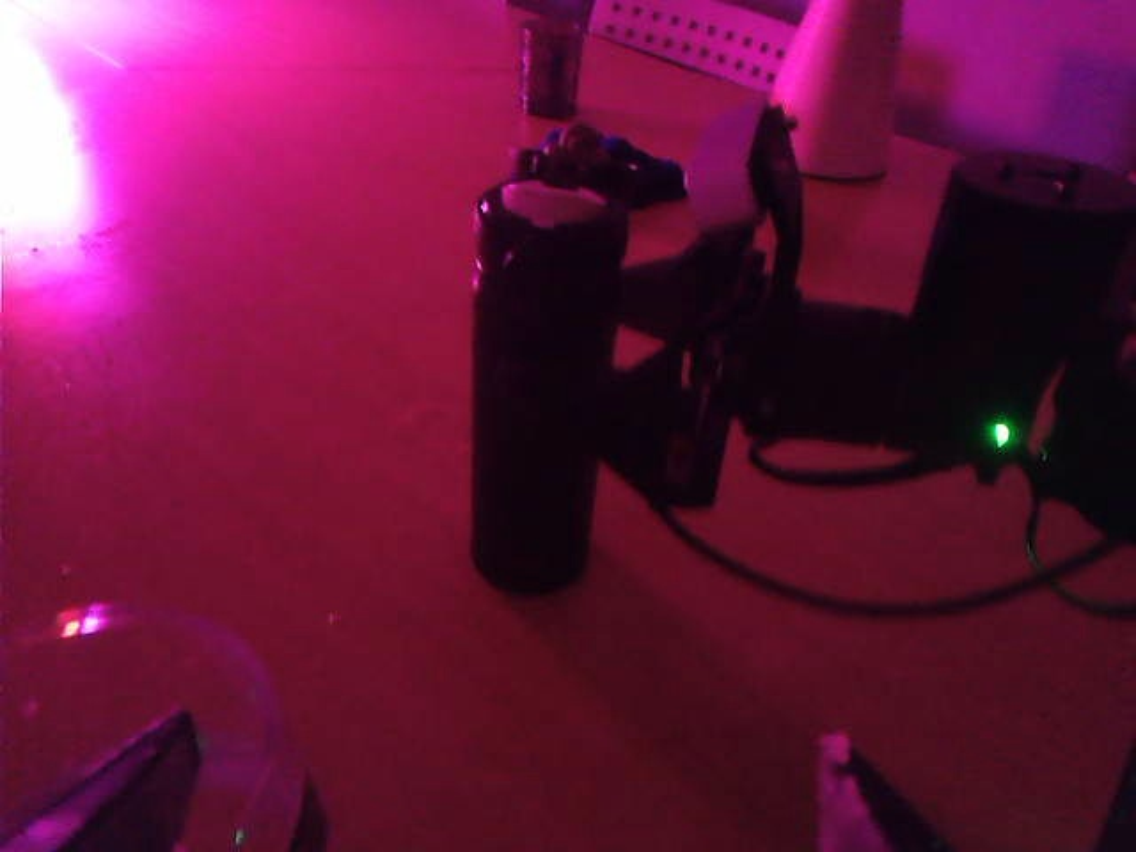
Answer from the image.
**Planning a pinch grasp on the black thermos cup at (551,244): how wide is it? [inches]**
2.2

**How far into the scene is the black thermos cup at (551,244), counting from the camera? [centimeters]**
30.8

